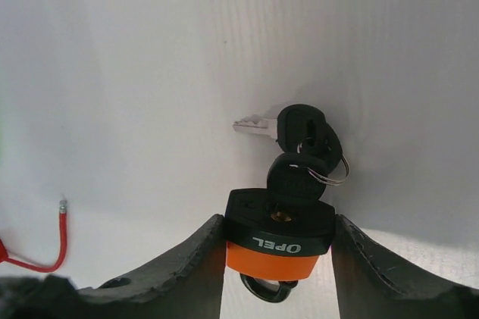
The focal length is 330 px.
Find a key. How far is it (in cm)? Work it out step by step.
Location: (295, 189)
Edge pixels: (267, 176), (319, 181)
Span in the image = √((319 − 267)² + (181 − 176)²) = 52 px
Actual span ≈ 2.0 cm
Distance from the camera = focal length × actual span ÷ span in the image = 330 × 2.0 ÷ 52 = 12.7 cm
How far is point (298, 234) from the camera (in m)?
0.126
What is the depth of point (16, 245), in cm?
40.6
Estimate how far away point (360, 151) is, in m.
0.136
